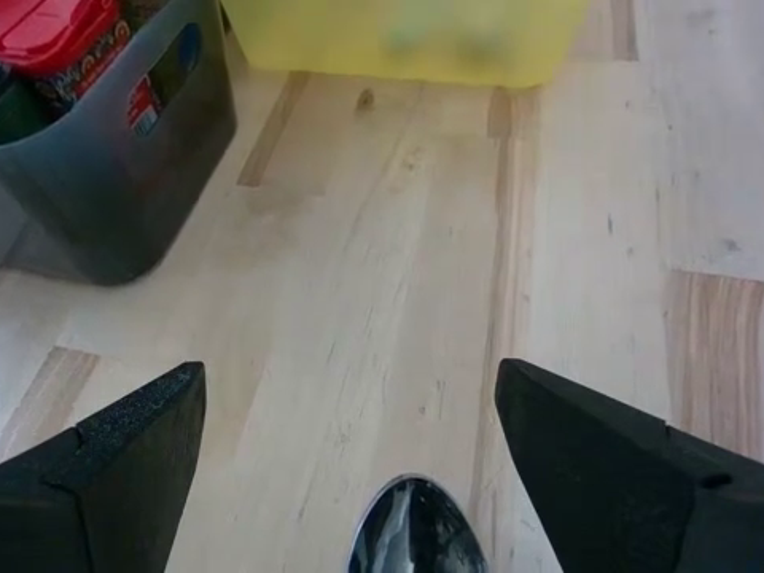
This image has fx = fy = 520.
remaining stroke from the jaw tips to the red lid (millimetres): 95
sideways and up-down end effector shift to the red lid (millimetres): left: 101 / up: 79
